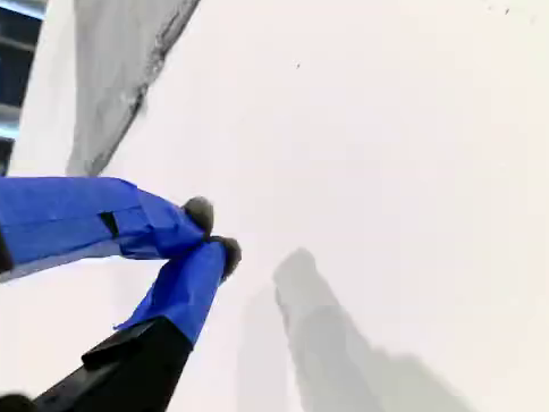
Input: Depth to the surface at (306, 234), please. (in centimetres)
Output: 14.9
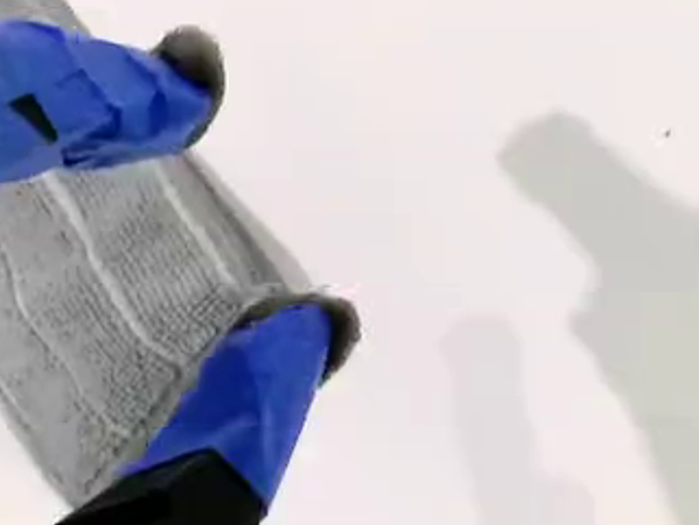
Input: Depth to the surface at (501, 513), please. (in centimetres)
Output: 21.9
